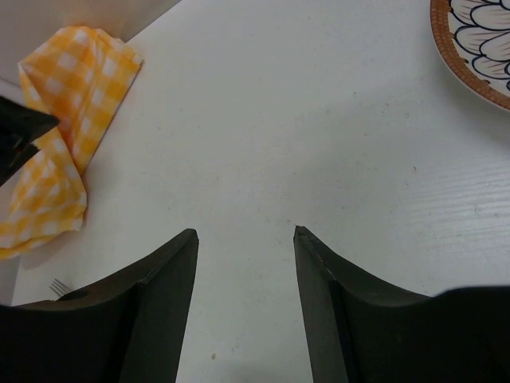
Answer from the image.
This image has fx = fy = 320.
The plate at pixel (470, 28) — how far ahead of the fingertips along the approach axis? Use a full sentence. Along the tool axis, the plate at pixel (470, 28) sits beyond the tool tip by 135 mm.
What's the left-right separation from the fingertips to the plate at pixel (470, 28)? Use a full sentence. The sideways correction needed to align the end effector with the plate at pixel (470, 28) is 148 mm to the right.
